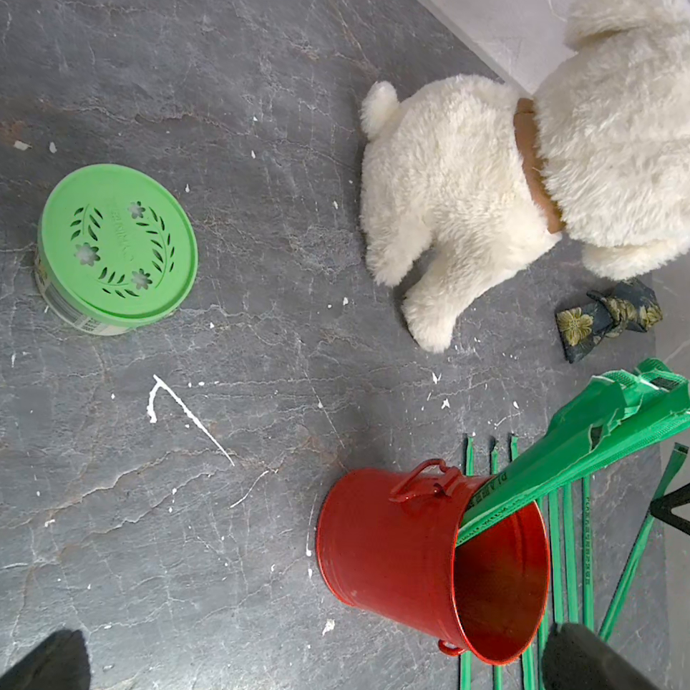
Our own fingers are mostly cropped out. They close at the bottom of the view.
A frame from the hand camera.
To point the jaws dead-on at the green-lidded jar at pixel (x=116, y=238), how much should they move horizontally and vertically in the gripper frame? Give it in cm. 8.9 cm to the left / 4.7 cm up
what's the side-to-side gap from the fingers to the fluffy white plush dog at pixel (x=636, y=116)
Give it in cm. 17.2 cm to the right
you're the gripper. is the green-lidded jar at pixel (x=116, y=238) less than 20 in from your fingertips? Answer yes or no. yes
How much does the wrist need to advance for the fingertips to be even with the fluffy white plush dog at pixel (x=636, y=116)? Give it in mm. 230 mm
